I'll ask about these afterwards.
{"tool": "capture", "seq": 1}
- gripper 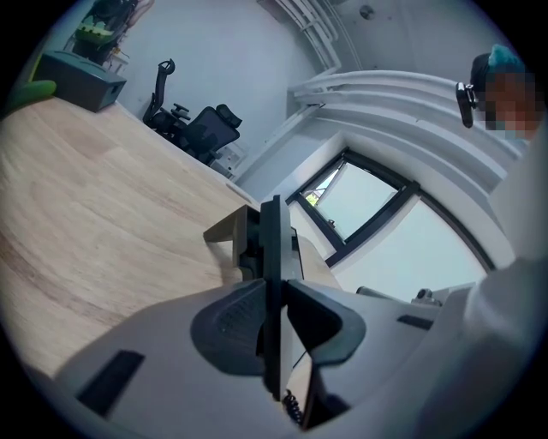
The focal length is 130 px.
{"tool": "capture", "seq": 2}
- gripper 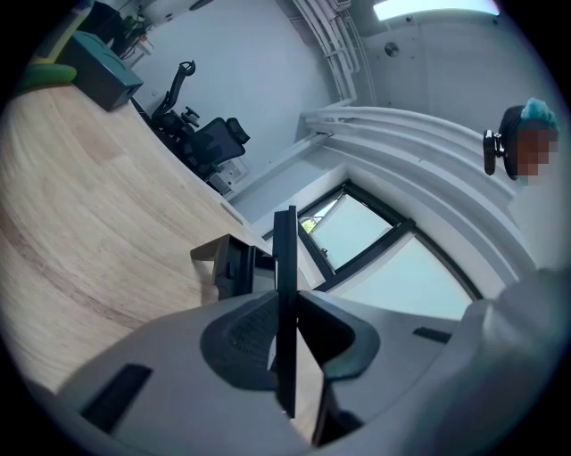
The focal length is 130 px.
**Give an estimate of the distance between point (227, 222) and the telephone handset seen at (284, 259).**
~33.1 centimeters

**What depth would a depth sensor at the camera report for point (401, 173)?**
~95.9 centimeters

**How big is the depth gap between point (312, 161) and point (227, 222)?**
~132.3 centimeters

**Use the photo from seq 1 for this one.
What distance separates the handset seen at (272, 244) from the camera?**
~10.7 centimeters

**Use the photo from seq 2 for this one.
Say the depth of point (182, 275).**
~15.5 centimeters

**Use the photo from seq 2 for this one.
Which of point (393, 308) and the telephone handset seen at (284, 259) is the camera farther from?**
point (393, 308)

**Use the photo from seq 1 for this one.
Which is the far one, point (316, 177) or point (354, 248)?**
point (316, 177)

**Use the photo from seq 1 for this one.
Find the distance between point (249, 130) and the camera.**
~178.7 centimeters

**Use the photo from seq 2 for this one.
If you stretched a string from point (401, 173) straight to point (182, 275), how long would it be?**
~154.2 centimeters

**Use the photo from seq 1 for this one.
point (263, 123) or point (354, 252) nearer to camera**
point (354, 252)

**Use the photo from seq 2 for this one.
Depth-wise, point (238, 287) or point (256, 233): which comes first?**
point (238, 287)

